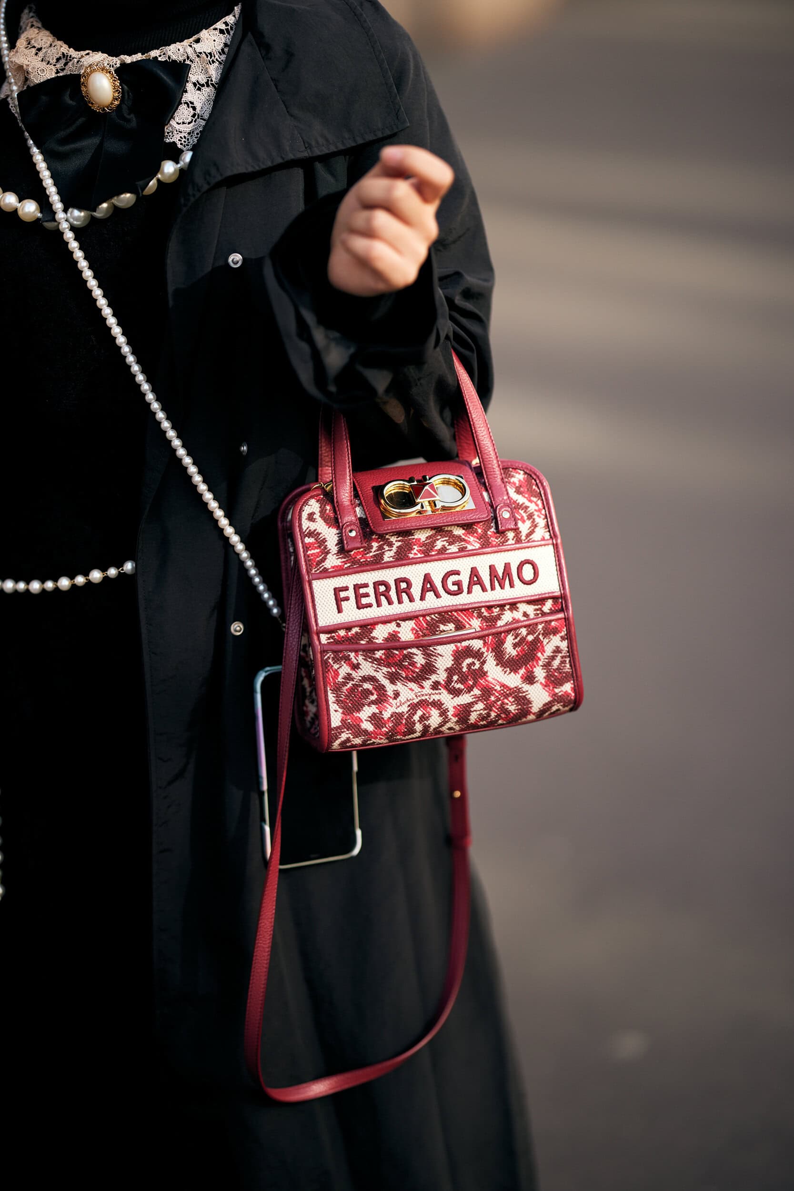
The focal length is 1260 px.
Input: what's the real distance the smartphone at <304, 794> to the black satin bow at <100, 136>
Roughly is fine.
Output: Taking depth into account, the smartphone at <304, 794> and the black satin bow at <100, 136> are 52 cm apart.
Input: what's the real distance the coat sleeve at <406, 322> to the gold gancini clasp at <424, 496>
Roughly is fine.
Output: Taking depth into account, the coat sleeve at <406, 322> and the gold gancini clasp at <424, 496> are 12 cm apart.
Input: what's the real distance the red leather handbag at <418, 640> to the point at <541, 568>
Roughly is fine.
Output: Taking depth into account, the red leather handbag at <418, 640> and the point at <541, 568> are 10 cm apart.
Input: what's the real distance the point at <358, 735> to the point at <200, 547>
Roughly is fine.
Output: Taking depth into account, the point at <358, 735> and the point at <200, 547> are 18 cm apart.
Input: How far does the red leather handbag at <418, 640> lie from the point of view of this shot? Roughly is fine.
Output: The z-distance from the camera to the red leather handbag at <418, 640> is 88 cm.
